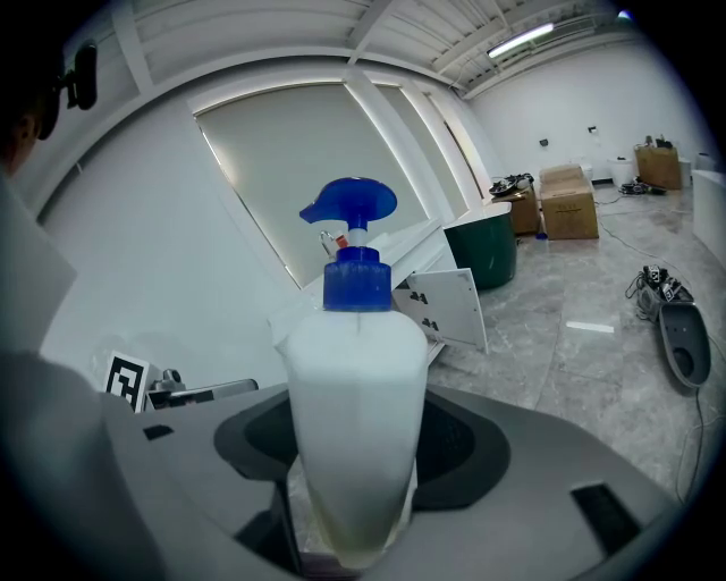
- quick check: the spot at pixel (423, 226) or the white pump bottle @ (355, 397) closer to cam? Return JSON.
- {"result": "white pump bottle @ (355, 397)"}
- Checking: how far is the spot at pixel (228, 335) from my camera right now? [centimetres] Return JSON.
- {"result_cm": 80.4}
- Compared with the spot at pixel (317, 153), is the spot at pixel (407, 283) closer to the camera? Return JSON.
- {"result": true}
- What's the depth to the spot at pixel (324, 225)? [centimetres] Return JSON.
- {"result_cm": 117.1}
